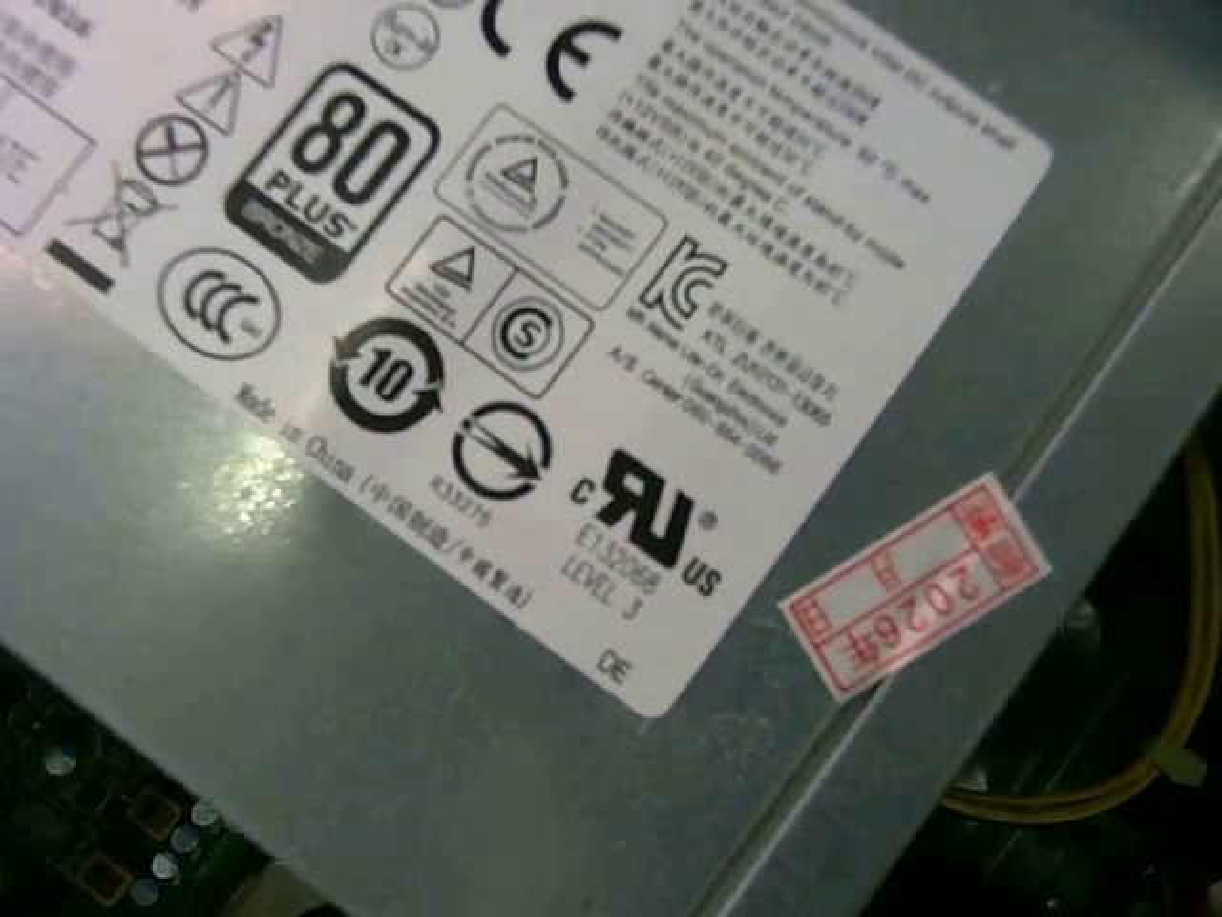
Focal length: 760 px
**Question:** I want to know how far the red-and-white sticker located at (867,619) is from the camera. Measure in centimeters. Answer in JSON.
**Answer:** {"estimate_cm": 4.4}

